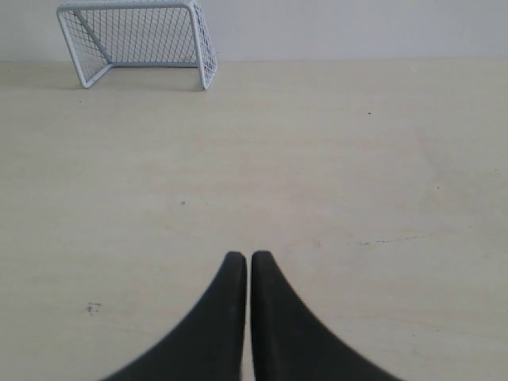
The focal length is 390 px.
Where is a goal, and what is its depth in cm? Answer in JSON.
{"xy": [125, 33], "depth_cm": 64.6}
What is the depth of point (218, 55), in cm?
67.1
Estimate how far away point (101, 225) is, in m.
0.38
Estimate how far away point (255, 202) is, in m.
0.39
